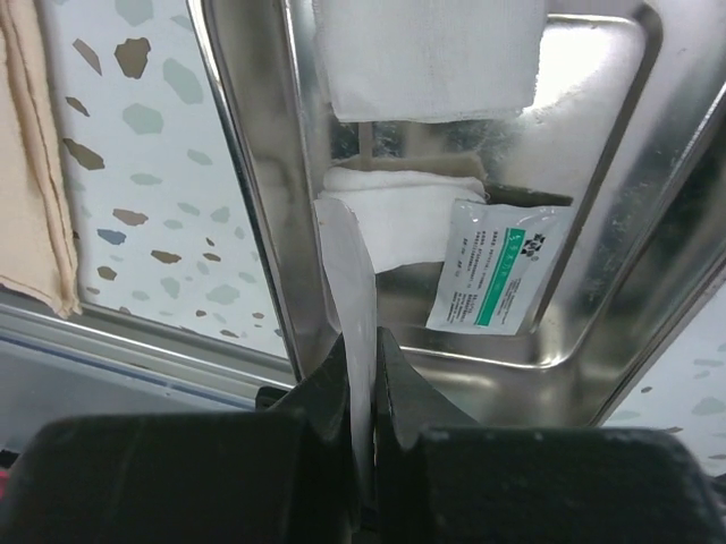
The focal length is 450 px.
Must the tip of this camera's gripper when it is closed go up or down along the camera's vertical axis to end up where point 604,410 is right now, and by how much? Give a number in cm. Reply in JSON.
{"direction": "down", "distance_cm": 4.4}

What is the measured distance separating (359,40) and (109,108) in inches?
4.74

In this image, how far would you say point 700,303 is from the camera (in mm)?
147

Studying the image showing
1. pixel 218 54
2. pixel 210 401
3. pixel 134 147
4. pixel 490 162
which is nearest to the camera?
pixel 218 54

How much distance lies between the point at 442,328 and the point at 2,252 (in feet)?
0.924

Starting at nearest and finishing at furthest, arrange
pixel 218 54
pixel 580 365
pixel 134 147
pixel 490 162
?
pixel 218 54 < pixel 490 162 < pixel 134 147 < pixel 580 365

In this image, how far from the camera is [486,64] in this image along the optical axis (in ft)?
0.447

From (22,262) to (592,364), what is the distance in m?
0.352

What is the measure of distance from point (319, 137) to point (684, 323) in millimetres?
151

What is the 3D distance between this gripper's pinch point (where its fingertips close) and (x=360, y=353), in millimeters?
42

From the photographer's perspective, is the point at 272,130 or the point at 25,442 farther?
the point at 25,442

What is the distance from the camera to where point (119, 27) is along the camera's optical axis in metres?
0.162

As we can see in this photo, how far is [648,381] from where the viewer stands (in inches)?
10.25

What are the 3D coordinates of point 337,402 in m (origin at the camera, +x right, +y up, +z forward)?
(-0.006, -0.023, 0.081)

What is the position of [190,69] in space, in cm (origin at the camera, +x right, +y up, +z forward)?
(-7.0, 8.0, 16.9)

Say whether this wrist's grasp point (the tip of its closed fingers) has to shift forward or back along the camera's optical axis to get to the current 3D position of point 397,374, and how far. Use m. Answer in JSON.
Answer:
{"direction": "back", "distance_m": 0.051}

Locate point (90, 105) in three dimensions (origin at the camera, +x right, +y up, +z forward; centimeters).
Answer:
(-12.2, 7.5, 19.1)

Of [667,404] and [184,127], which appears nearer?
[184,127]

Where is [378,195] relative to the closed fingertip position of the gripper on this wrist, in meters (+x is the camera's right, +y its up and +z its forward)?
(0.004, 0.053, 0.036)

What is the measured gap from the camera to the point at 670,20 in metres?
0.128

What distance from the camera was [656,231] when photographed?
0.178 meters

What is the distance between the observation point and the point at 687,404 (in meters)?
0.270

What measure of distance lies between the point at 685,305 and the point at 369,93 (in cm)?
12.9

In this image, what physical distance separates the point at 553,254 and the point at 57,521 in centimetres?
19.6

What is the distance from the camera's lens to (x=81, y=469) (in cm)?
3.1

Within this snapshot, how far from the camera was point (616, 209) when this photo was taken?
6.97 inches

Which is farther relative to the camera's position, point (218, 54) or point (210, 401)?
point (210, 401)
